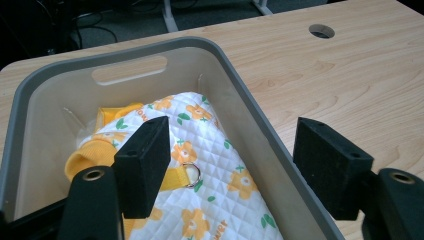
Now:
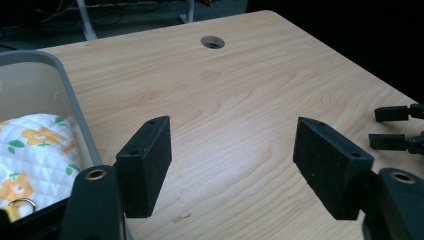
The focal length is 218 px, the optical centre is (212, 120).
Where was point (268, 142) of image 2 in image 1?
[394, 142]
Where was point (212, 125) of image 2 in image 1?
[332, 118]
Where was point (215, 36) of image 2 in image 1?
[323, 24]
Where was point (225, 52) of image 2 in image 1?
[336, 42]
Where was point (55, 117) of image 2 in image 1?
[201, 96]
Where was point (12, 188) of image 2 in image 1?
[180, 152]
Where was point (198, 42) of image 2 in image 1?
[306, 31]
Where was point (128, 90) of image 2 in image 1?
[247, 76]
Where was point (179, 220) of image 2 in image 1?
hidden
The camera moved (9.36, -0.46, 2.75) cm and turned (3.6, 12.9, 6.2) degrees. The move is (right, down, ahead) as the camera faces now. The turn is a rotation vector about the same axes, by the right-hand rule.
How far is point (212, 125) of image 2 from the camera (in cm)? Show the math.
Match in image 1: (332, 118)
Lens distortion: small
Without the rotation = (332, 118) rotated by (-3.6, -12.9, -6.2) degrees = (274, 122)
Disparity in x = 274 − 212 = 62 px
Pixels from centre = 274 − 212 = 62 px
Depth = (focal length × move right − pixels from centre × move ahead) / disparity = (218 × 9.36 − 62 × 2.75) / 62 = (2040.48 − 170.5) / 62 = 1869.98 / 62 = 30.2 cm
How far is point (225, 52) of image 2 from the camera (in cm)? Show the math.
Match in image 1: (336, 42)
Lens distortion: small
Without the rotation = (336, 42) rotated by (-3.6, -12.9, -6.2) degrees = (269, 54)
Disparity in x = 269 − 225 = 44 px
Pixels from centre = 269 − 212 = 57 px
Depth = (focal length × move right − pixels from centre × move ahead) / disparity = (218 × 9.36 − 57 × 2.75) / 44 = (2040.48 − 156.75) / 44 = 1883.73 / 44 = 42.8 cm
